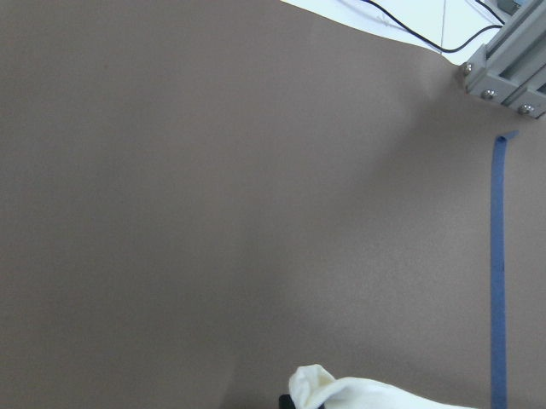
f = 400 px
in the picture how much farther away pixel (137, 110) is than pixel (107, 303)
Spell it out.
Five centimetres
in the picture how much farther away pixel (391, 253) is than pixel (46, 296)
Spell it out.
Five centimetres
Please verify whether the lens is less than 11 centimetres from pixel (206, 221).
Nope
